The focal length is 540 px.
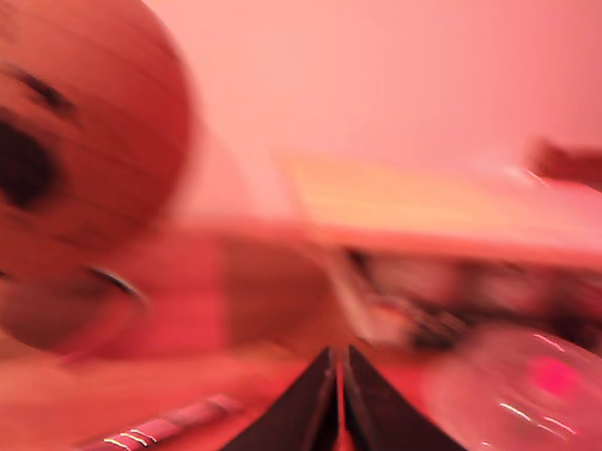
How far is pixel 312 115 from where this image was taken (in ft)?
2.655

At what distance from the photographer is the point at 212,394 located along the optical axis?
0.444 m

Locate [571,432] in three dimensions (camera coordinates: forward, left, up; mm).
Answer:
(417, -215, -165)

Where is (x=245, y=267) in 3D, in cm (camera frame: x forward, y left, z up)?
(67.9, 6.9, -5.3)

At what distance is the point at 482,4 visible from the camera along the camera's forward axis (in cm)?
80.0

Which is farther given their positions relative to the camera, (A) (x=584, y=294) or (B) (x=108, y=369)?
(A) (x=584, y=294)

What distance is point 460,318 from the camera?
1.864 ft

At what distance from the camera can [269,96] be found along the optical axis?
78.3 centimetres

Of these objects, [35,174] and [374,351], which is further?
[374,351]

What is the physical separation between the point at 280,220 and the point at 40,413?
1.642 feet

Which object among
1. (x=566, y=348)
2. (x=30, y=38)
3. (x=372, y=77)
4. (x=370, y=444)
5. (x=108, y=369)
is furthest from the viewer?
(x=372, y=77)

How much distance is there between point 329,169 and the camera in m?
0.633

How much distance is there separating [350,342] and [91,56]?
0.352m

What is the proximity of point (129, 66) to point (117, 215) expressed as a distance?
0.108 metres

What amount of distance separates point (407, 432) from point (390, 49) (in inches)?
30.60

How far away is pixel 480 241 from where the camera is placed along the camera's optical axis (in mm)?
487

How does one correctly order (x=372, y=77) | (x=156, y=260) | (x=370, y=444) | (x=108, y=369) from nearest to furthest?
(x=370, y=444) → (x=108, y=369) → (x=156, y=260) → (x=372, y=77)

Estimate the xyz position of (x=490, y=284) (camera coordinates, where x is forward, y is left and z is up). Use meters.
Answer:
(0.558, -0.198, -0.062)

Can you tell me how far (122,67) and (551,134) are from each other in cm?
75.2

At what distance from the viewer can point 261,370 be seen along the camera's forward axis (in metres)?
0.485

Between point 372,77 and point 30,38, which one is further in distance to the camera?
point 372,77

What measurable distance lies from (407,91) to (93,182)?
569mm

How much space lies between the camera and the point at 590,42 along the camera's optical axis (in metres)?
0.859
